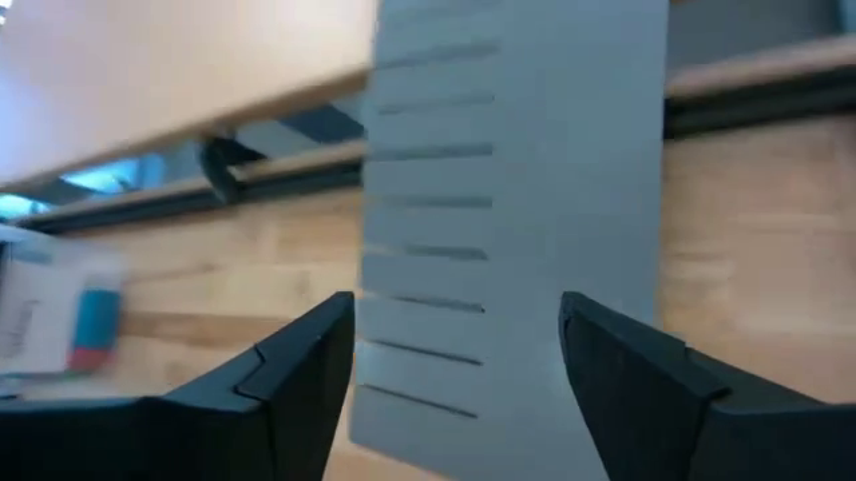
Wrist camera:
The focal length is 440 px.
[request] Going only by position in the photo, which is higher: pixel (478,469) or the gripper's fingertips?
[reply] the gripper's fingertips
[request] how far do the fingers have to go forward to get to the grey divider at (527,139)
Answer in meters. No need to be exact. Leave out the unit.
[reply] 0.16
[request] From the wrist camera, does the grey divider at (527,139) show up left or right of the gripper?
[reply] right
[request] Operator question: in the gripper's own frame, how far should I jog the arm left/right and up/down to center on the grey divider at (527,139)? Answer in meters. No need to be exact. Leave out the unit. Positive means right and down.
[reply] 0.05, -0.02
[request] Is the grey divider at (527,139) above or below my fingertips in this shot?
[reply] above
